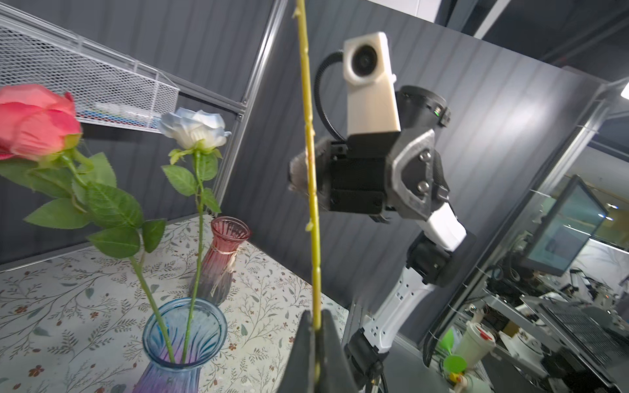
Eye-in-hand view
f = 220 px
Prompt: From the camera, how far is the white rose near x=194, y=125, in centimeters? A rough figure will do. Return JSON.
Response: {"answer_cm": 31}

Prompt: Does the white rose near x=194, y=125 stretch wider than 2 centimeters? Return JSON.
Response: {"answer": true}

